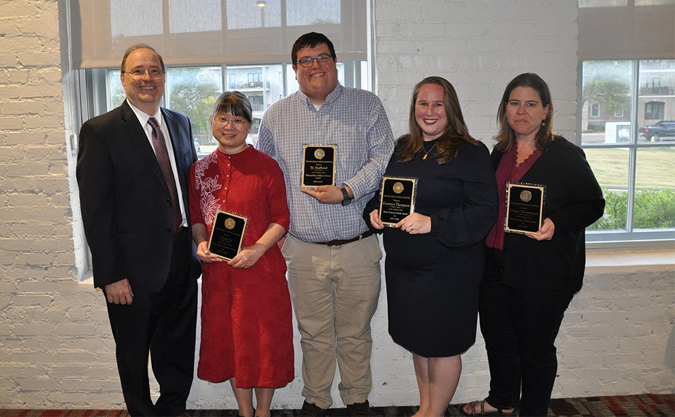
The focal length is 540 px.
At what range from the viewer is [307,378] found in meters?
2.82

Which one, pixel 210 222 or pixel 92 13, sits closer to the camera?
pixel 210 222

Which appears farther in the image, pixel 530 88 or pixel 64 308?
pixel 64 308

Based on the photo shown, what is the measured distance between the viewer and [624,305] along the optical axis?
3152 mm

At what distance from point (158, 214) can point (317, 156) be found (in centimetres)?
77

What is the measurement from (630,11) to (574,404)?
2.25 m

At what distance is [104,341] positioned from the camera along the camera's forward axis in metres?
3.11

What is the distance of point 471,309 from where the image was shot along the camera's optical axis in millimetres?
2488

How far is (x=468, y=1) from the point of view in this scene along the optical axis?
2.95 metres

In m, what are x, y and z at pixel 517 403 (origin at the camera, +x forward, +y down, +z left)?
(2.80, 1.01, -0.93)

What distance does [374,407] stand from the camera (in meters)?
3.20

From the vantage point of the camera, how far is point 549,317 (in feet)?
8.23

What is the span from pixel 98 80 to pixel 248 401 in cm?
207

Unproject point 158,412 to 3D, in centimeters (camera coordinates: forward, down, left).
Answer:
(274, 103, 91)

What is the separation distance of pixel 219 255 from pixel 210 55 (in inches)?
48.3

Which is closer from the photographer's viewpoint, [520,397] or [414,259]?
[414,259]

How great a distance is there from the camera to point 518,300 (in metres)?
2.53

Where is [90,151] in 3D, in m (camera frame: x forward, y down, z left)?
(2.36, -0.25, 1.08)

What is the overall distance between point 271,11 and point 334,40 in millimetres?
387

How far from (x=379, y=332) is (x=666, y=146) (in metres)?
2.13

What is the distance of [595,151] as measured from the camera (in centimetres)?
337
